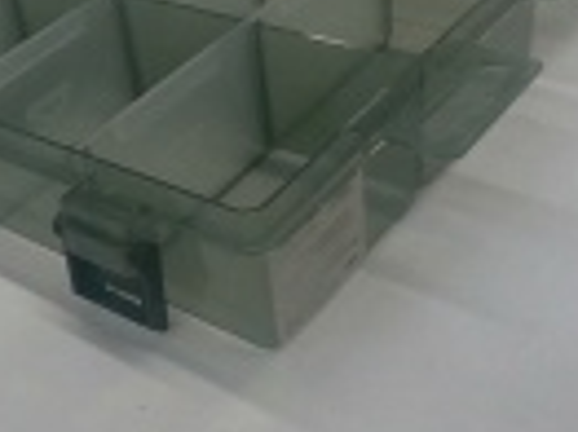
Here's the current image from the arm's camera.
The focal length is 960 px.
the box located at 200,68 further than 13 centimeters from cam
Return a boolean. True
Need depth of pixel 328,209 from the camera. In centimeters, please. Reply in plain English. From the look of it, pixel 328,209 is 20.5 centimeters from the camera.
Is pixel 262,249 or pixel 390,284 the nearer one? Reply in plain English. Checking pixel 262,249 against pixel 390,284, the one with less depth is pixel 262,249.
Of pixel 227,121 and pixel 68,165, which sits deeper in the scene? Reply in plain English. Between pixel 227,121 and pixel 68,165, the more distant from the lens is pixel 227,121.
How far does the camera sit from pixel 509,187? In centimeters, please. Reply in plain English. The distance from the camera to pixel 509,187 comes out to 24.8 centimeters.
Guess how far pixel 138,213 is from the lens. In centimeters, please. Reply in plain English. The range from the camera to pixel 138,213 is 20.2 centimeters.
